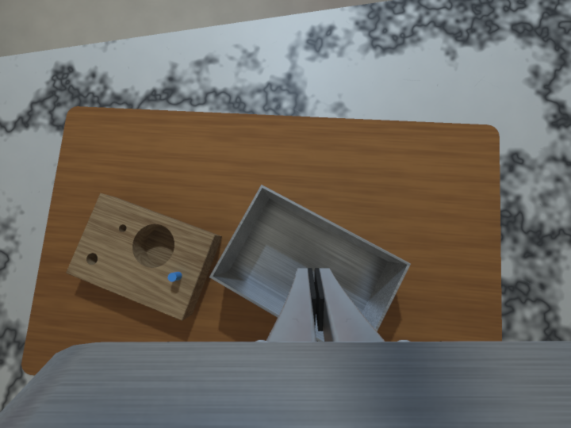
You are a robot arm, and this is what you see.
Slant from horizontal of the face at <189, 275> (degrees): 0
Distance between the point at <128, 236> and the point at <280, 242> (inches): 4
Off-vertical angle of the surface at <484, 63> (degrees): 90
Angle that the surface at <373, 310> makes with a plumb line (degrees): 0
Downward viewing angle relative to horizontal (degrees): 82
